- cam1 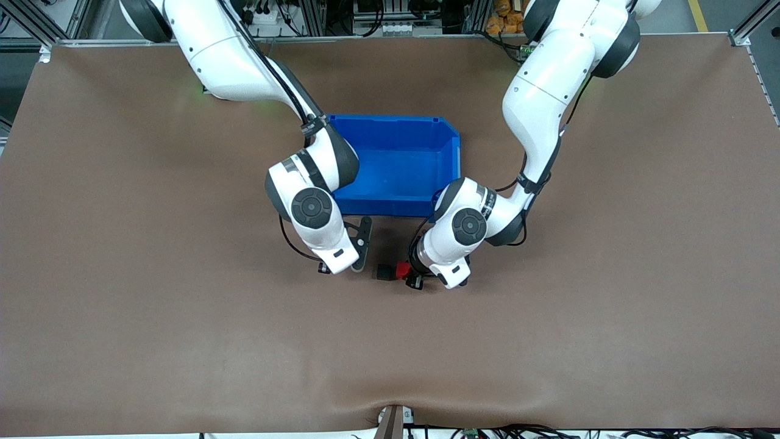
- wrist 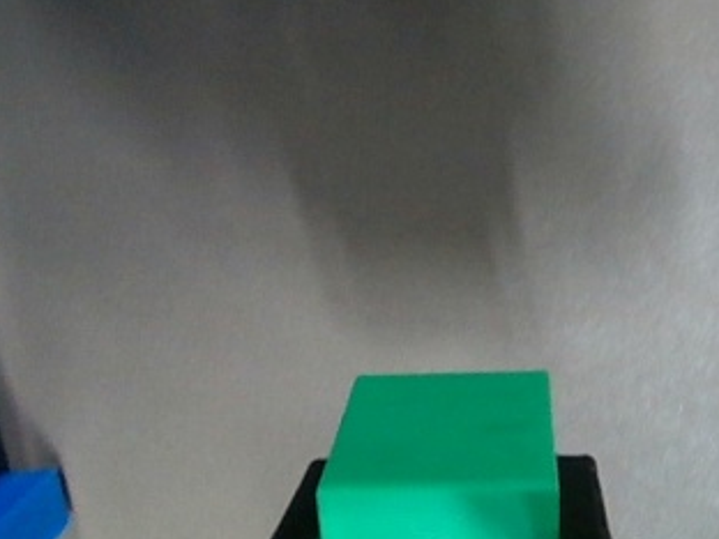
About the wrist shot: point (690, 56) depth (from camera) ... 19.3 centimeters
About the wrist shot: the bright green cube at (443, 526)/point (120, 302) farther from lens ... Point (120, 302)
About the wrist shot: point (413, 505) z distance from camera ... 12.8 centimeters
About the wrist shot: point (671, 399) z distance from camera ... 21.7 centimeters
